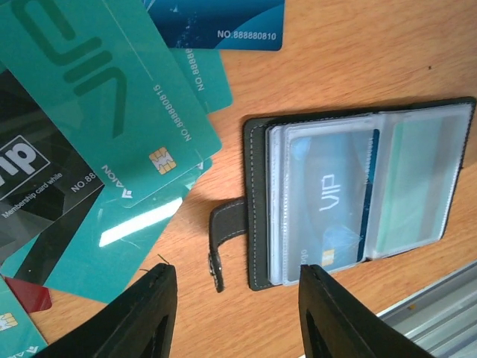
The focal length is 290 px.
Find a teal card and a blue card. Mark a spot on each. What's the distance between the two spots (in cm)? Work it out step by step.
Teal card: at (101, 72), depth ≈ 11.3 cm
Blue card: at (189, 24), depth ≈ 11.8 cm
Offset across the image ≈ 4.0 cm
Depth offset = 11.8 - 11.3 = 0.5 cm
Total distance = √(offset across the image² + depth offset²) = √(4.0² + 0.5²) = 4.0 cm
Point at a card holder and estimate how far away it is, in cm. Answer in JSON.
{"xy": [395, 132], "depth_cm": 16.0}
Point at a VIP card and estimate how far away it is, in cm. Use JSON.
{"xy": [47, 179], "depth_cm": 11.9}
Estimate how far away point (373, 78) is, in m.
0.157
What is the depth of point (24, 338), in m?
0.142
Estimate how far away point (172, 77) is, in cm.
12.2
